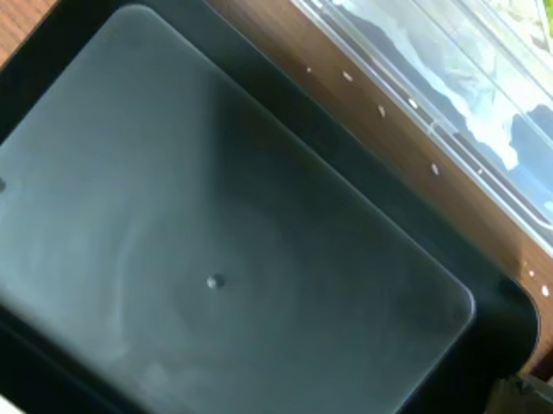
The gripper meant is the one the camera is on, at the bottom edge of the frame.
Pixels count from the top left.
Left or right: where is the black tub near (146, 243) relative to the jaws?
Left.
depth of the black tub near (146, 243)
(in metres)
0.278 meters.
